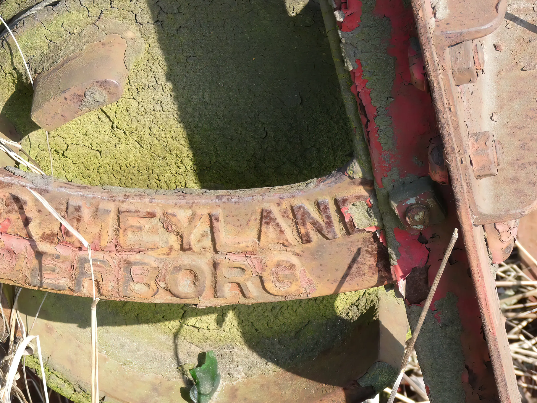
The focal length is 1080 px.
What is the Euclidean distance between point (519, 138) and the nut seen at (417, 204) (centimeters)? 7 cm
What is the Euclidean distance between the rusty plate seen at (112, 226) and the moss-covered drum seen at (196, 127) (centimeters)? 11 cm
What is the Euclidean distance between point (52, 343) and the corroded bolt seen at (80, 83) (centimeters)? 23 cm
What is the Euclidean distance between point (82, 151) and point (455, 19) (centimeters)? 26 cm
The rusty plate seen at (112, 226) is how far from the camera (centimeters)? 58 cm
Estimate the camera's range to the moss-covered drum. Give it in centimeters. 66 cm
